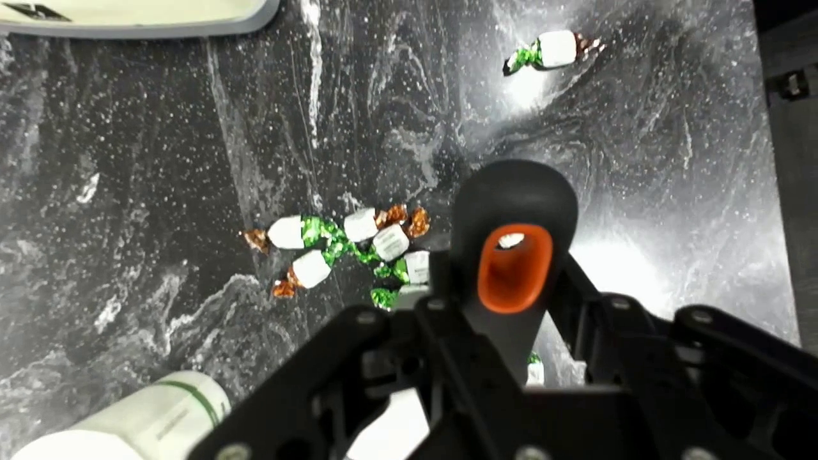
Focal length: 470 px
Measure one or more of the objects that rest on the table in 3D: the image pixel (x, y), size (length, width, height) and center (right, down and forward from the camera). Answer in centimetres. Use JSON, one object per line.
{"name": "wrapped candy", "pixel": [362, 225], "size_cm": [4.2, 1.9, 1.6], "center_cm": [-2.2, -0.7, 31.6]}
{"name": "wrapped candy", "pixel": [296, 231], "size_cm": [4.1, 2.1, 1.6], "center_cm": [-7.3, 0.1, 31.9]}

